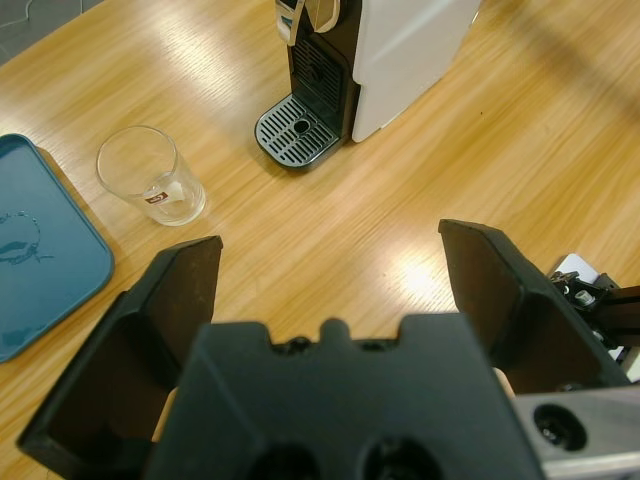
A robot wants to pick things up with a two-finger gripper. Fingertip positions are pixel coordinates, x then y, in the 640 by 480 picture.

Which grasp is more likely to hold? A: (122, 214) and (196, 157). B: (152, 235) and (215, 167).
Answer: A

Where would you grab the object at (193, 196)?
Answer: [[113, 206], [187, 147]]

